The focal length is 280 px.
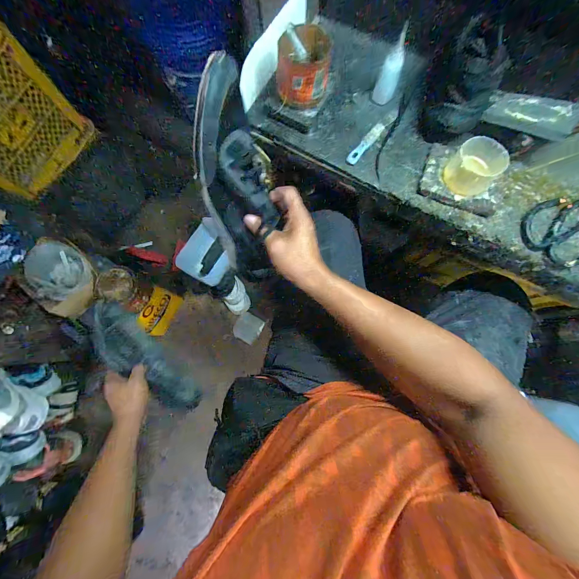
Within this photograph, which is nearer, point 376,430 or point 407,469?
point 407,469

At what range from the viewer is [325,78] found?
0.444m

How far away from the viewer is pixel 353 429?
1.070ft

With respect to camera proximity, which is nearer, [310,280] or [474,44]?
[310,280]

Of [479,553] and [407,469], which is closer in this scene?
[479,553]

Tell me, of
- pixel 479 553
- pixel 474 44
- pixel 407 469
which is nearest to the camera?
pixel 479 553

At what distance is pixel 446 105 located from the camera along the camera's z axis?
17.82 inches

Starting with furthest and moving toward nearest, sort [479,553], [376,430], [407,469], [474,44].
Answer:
[474,44] > [376,430] > [407,469] > [479,553]

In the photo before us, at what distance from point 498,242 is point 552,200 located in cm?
10.0

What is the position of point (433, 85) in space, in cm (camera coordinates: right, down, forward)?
(23.7, -33.7, 45.9)

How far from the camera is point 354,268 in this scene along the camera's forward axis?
0.527 meters

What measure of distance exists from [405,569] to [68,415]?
1.020 meters

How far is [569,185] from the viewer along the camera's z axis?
42.7 centimetres

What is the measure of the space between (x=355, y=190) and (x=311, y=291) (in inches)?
8.65

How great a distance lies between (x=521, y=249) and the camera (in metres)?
0.424

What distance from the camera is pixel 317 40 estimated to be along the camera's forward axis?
408 mm

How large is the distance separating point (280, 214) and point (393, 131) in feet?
0.896

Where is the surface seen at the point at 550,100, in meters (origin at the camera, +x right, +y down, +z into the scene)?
(0.404, -0.292, 0.431)

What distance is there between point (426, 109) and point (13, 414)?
1.064 meters

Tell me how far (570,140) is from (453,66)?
22.9cm

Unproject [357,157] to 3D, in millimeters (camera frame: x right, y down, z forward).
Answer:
(112, -217, 459)

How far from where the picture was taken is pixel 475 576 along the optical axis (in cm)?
16.4

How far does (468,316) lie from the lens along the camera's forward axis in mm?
501
